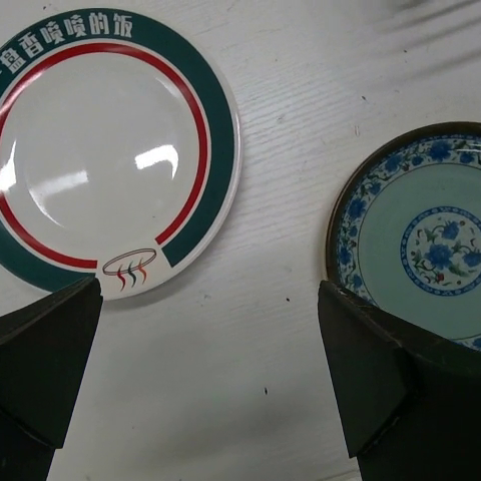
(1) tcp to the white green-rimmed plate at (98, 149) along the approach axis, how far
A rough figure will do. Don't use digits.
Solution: one hundred twenty-four millimetres
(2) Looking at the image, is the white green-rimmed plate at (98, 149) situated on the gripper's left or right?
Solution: left
